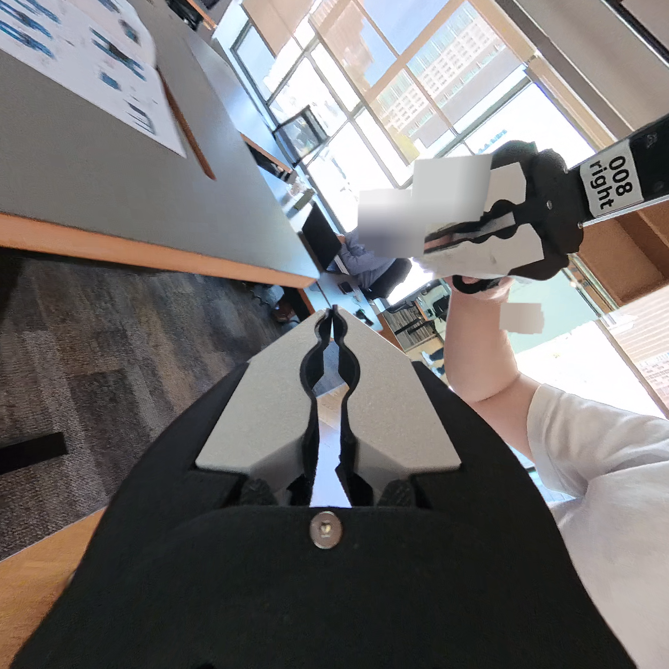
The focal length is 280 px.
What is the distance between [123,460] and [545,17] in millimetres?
4247

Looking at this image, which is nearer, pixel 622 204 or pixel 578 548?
pixel 622 204

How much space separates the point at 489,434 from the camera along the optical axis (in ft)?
0.234

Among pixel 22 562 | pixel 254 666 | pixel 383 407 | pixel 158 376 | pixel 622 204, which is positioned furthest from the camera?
pixel 158 376

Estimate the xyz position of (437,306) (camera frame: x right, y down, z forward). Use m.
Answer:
(1.360, -0.374, 3.696)

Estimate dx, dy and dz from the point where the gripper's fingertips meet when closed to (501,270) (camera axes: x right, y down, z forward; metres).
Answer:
(0.099, -0.023, 0.012)

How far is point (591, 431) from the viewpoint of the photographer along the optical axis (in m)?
0.335

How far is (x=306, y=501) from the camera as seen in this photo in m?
0.233

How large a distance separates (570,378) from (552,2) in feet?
10.573

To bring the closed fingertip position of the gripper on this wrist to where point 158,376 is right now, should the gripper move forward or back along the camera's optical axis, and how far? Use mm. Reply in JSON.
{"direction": "forward", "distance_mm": 1112}

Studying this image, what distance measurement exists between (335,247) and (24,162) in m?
1.384

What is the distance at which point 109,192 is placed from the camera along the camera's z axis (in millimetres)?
249

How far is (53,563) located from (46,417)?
1.387 ft

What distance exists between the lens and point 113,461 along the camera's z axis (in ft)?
3.247

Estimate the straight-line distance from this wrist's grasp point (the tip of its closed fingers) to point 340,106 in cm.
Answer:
454.5

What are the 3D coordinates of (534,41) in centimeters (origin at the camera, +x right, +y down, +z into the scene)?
(172.5, -252.4, 242.2)

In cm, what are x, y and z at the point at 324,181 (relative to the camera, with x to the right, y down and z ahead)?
(-13.7, -210.3, 386.3)

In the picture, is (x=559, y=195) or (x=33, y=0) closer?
(x=559, y=195)

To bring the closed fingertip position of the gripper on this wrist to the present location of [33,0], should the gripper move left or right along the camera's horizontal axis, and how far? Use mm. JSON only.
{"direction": "left", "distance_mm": 324}

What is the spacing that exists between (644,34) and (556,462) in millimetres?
3036

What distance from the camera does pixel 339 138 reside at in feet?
12.087

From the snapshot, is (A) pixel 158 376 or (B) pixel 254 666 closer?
(B) pixel 254 666

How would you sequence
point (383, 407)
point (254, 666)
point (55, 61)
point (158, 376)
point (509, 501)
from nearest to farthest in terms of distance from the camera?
point (254, 666)
point (509, 501)
point (383, 407)
point (55, 61)
point (158, 376)

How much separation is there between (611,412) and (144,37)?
2.752 ft

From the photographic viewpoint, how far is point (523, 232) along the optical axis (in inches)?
6.86

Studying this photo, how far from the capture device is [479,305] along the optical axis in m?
0.304

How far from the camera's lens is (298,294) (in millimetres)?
1426
